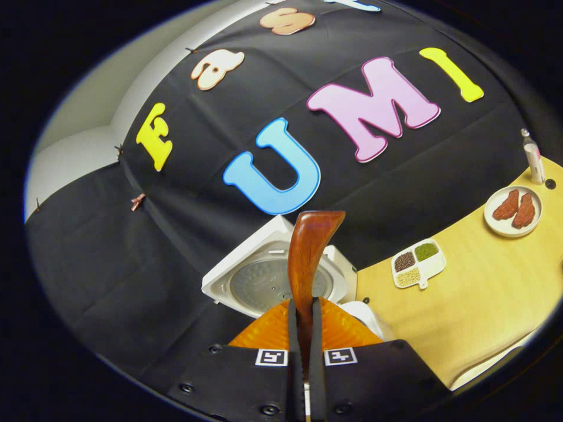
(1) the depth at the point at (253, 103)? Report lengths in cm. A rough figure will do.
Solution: 54 centimeters
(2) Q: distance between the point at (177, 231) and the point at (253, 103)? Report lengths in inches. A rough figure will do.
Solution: 28 inches
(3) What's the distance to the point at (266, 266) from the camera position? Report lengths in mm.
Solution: 292 millimeters
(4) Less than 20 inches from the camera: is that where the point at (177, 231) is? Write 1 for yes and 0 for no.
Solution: 0
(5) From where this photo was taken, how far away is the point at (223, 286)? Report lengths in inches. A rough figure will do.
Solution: 12 inches
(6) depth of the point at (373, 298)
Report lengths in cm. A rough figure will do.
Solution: 45 centimeters
